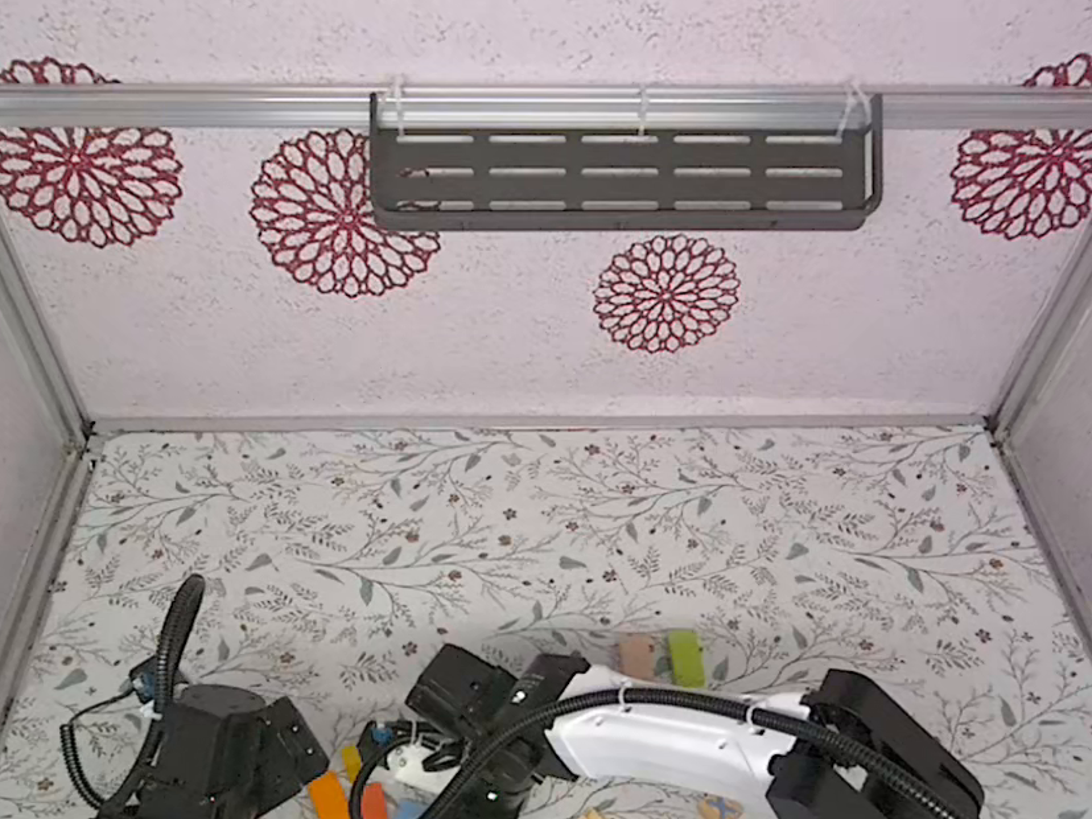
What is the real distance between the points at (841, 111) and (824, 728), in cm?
65.2
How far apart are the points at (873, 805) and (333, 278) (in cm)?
82.3
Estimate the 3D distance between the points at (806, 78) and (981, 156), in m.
0.219
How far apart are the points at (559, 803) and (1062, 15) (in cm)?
86.3
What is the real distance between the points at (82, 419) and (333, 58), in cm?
58.9
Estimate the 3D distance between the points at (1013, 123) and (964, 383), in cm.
34.7
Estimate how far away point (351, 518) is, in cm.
115.0
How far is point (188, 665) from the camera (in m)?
1.025
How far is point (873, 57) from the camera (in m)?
0.930
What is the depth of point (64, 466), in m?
1.263
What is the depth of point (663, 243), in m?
1.102
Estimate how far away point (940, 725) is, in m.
0.980
